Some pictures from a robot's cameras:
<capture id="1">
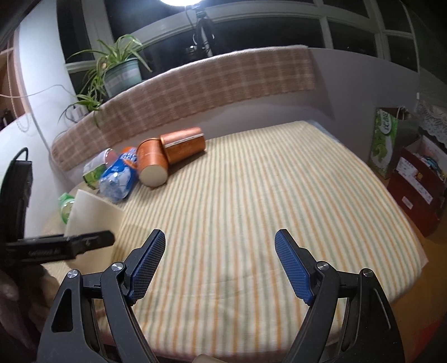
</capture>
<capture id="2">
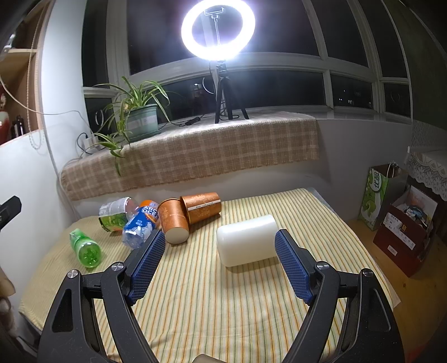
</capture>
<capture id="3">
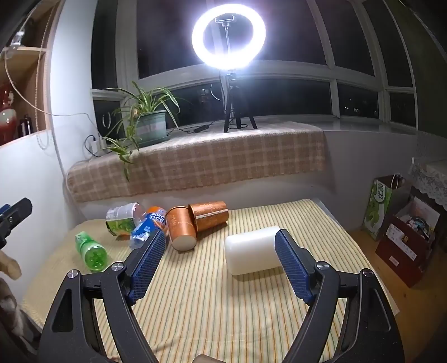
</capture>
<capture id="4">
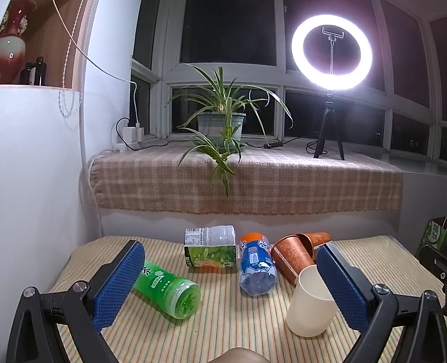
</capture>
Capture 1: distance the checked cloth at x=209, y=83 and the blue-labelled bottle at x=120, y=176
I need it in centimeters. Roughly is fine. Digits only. 29
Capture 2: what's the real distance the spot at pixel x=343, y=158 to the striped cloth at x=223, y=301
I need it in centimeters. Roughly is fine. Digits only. 57
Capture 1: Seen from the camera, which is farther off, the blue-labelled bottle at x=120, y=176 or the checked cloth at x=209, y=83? checked cloth
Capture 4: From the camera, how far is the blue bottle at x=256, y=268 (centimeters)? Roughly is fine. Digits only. 31
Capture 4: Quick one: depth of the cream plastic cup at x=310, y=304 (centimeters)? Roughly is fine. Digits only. 21
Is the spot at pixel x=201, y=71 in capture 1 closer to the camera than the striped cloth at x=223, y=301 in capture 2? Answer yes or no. no
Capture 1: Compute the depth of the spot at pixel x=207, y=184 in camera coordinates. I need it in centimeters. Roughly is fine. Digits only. 28
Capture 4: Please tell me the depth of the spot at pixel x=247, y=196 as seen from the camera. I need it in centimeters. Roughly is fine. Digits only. 50
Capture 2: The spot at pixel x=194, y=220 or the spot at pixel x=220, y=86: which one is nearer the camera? spot at pixel x=194, y=220
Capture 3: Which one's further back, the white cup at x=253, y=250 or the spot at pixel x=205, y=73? spot at pixel x=205, y=73
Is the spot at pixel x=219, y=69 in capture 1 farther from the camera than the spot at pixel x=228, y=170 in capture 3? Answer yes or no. no
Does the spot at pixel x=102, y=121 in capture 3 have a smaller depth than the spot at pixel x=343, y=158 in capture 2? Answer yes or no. no
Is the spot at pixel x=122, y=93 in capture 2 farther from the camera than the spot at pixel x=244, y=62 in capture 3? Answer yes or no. yes
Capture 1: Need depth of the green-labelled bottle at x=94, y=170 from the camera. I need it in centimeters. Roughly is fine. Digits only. 33
